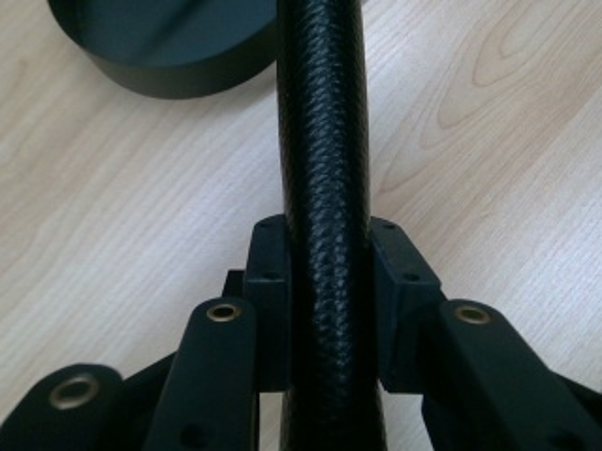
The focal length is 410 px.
Prompt: If you measured straight from the flat black textured-leather case @ 322,170 to the spot at pixel 32,183 with a ruler, what would you get? No need to be exact.
Response: 8 inches

Prompt: closer to camera: the spot at pixel 29,76 or the flat black textured-leather case @ 322,170?
Response: the flat black textured-leather case @ 322,170

Prompt: distance camera the spot at pixel 32,183
No need to be exact.
Response: 9 inches

Prompt: The spot at pixel 316,68 or the spot at pixel 81,53, farther from camera?
Response: the spot at pixel 81,53

